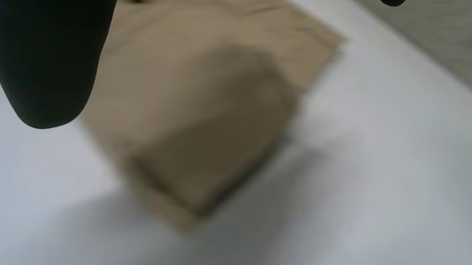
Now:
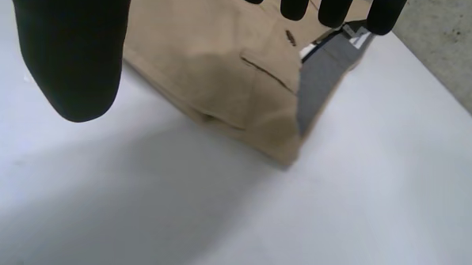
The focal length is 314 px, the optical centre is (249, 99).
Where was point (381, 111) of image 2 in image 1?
[409, 116]
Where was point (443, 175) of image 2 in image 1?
out of view
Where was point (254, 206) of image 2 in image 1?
[306, 192]
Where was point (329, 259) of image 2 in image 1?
[378, 237]
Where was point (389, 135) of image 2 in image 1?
[420, 136]
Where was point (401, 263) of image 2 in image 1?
[448, 244]
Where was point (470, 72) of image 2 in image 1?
out of view
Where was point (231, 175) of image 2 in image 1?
[284, 168]
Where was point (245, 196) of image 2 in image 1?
[298, 185]
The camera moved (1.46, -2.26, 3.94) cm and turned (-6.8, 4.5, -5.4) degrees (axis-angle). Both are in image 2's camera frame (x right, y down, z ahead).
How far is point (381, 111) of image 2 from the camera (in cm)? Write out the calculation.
Match in image 1: (409, 116)
Lens distortion: small
Without the rotation = (409, 116) rotated by (6.8, -4.5, 5.4) degrees = (378, 92)
Shift in y = 92 - 111 = -19 px
Pixels from centre = 92 - 99 = -7 px
Depth = (focal length * move down - pixels from centre * move ahead) / shift = (314 * (-2.26) - (-7) * 3.94) / (-19) = (-709.64 - (-27.58)) / (-19) = -682.06 / (-19) = 35.9 cm
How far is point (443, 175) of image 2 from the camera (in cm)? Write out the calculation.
Match in image 1: out of view, so can't triangulate
Estimated depth ~ 34.1 cm
